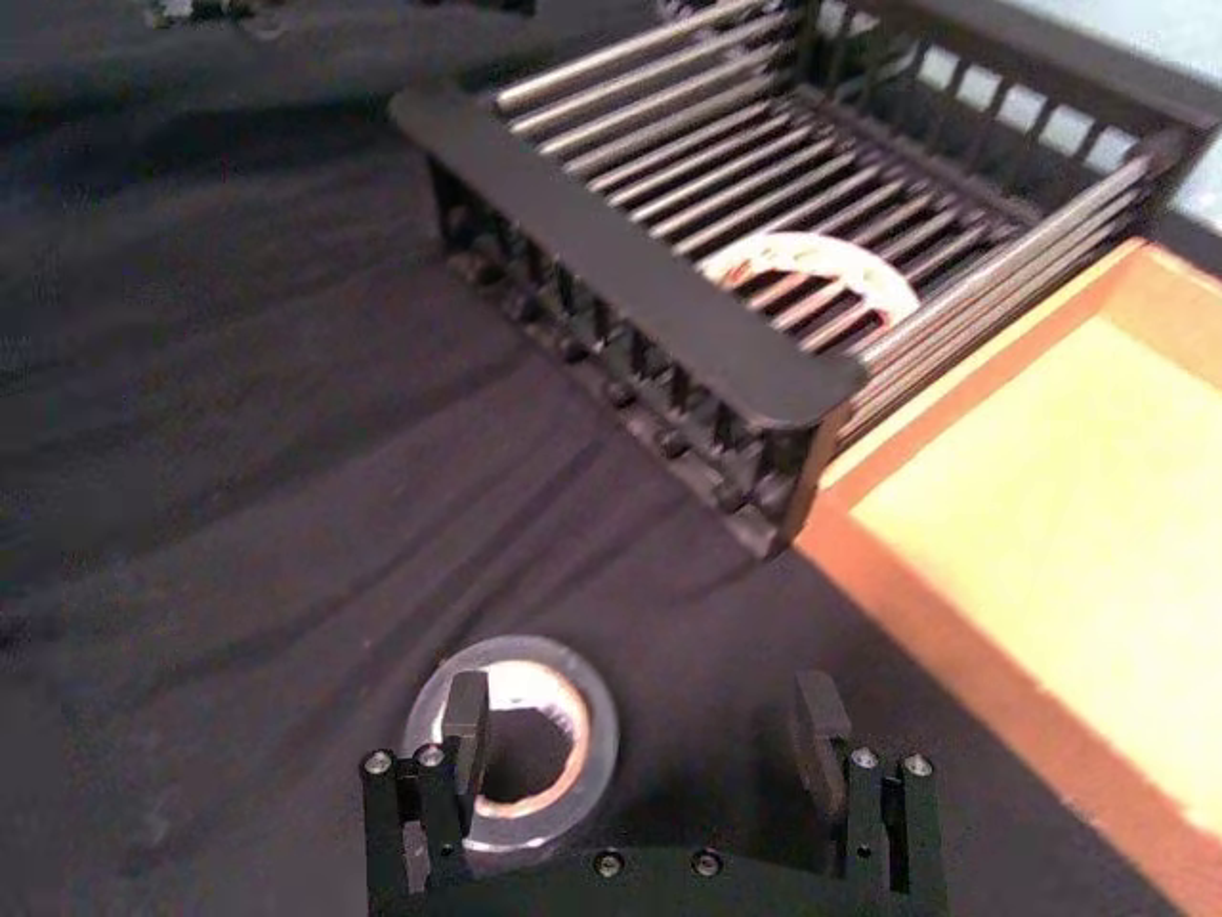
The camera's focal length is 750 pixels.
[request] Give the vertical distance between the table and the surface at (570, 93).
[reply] It's 0.062 metres up.
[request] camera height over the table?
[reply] It's 0.239 metres up.
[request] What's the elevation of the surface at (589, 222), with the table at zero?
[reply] Its height is 0.087 metres.
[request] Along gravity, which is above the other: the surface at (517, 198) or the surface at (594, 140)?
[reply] The surface at (517, 198) is higher.
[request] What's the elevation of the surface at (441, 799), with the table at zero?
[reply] Its height is 0.098 metres.
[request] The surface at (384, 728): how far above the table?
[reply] It's 0.000 metres up.
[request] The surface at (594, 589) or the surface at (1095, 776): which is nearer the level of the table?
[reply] It's the surface at (594, 589).
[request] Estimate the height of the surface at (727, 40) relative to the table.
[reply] Its height is 0.060 metres.
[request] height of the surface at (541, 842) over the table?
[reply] Its height is 0.023 metres.
